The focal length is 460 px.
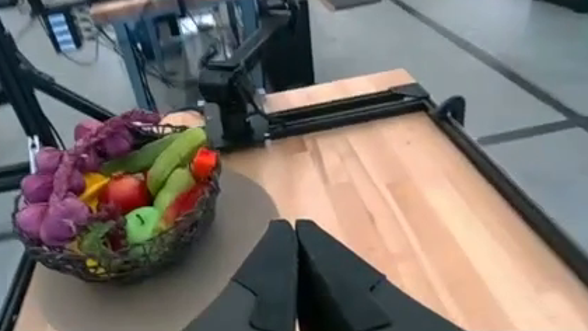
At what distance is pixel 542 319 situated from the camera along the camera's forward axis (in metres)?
0.53

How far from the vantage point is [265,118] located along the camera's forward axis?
877 mm

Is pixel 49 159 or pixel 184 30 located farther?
pixel 184 30

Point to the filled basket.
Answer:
(115, 201)

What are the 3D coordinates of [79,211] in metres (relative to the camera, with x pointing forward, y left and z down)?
(0.523, 0.264, 0.056)

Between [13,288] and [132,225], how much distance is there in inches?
8.72

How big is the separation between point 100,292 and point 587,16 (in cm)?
375.7

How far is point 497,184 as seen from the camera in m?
0.71

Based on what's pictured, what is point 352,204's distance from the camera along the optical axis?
2.345 ft

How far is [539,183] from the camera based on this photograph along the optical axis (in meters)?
2.00

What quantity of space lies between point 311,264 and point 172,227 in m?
0.52

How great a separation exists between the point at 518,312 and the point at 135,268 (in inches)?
18.45

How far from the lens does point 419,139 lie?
83.6 centimetres

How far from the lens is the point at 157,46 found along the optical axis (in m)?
3.17

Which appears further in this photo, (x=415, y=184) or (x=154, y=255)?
(x=415, y=184)

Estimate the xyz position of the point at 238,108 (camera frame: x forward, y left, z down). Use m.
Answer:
(0.837, 0.106, -0.106)

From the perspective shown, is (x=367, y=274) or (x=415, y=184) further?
(x=415, y=184)

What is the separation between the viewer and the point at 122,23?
6.377 feet
